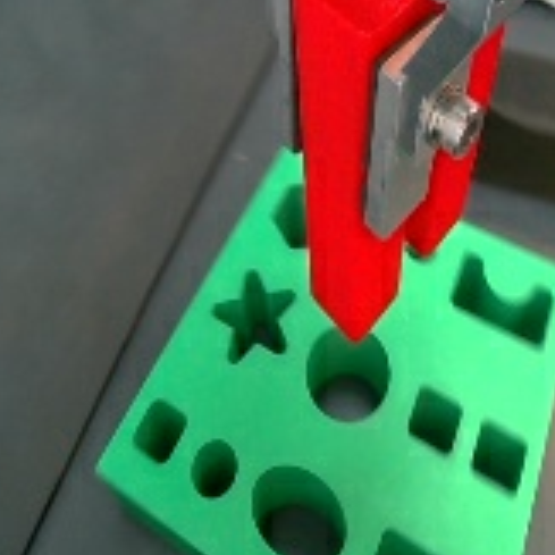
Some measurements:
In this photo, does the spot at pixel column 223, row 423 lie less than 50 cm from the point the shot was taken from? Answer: Yes.
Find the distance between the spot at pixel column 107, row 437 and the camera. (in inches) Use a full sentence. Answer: The distance from the camera to the spot at pixel column 107, row 437 is 15.0 in.
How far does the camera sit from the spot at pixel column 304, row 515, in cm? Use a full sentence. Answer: From the lens, the spot at pixel column 304, row 515 is about 34.0 cm away.
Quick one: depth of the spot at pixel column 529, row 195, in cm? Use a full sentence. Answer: The estimated depth of the spot at pixel column 529, row 195 from the camera is 44.6 cm.
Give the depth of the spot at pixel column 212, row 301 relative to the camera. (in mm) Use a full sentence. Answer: The distance between the lens and the spot at pixel column 212, row 301 is 364 mm.
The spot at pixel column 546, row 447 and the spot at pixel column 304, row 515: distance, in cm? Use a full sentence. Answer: From the spot at pixel column 546, row 447 to the spot at pixel column 304, row 515 it is 16.5 cm.
